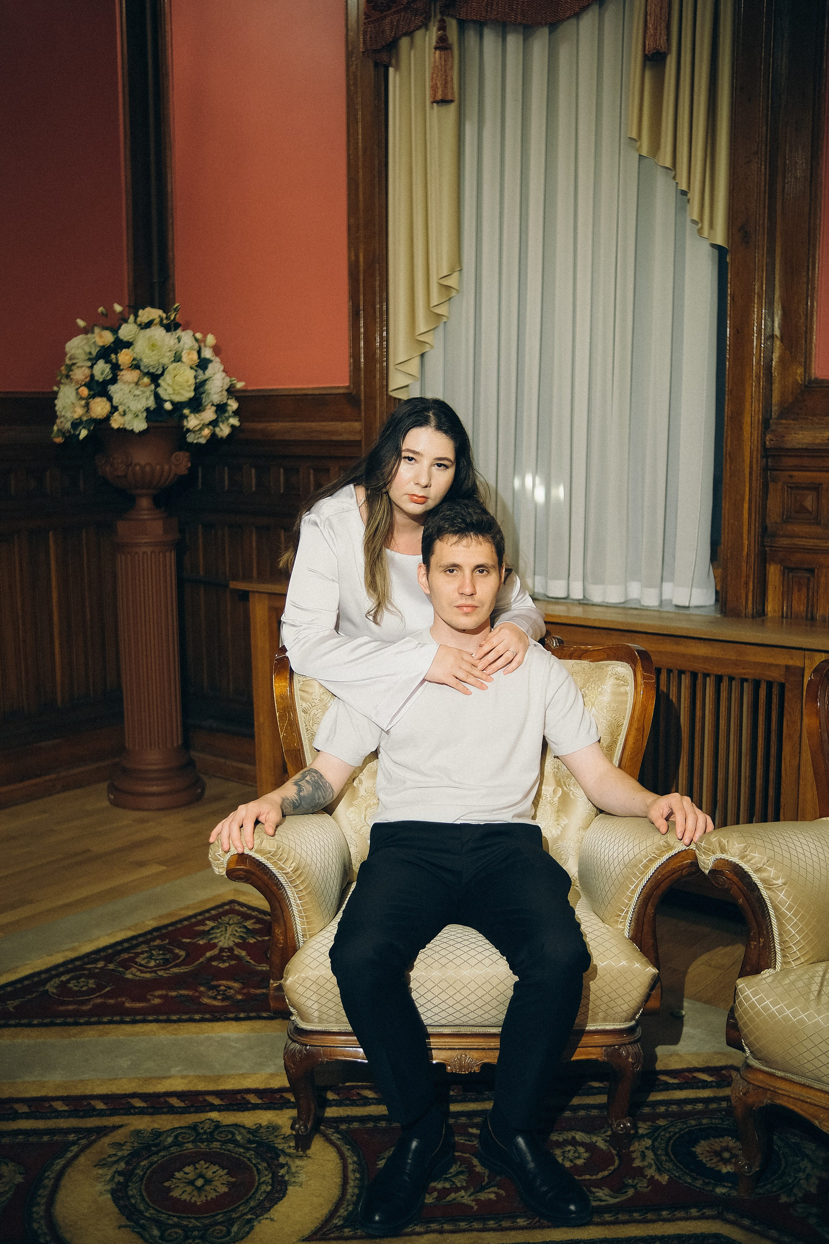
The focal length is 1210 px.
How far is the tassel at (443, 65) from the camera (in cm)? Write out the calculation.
Opposite edges: (442, 16), (442, 102)
Physical size ≈ 28.8 cm
Apparent size = 102 - 16 = 86 px
Distance from the camera = focal length * physical size / apparent size = 1210 * 28.8 / 86 = 405.2 cm
